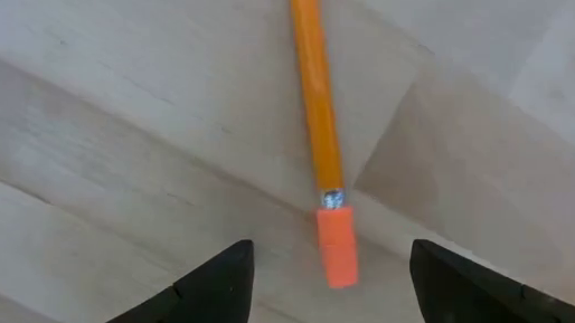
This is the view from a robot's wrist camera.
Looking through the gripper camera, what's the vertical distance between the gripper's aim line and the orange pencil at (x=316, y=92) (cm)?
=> 4.8 cm up relative to the gripper axis.
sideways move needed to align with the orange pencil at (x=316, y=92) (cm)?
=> 0.4 cm to the left to line up with the orange pencil at (x=316, y=92).
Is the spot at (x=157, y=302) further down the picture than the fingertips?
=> Yes.
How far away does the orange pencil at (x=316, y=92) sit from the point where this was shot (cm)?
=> The orange pencil at (x=316, y=92) sits about 10.5 cm away.
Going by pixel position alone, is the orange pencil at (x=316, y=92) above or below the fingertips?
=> In the image, the orange pencil at (x=316, y=92) is above the fingertips.
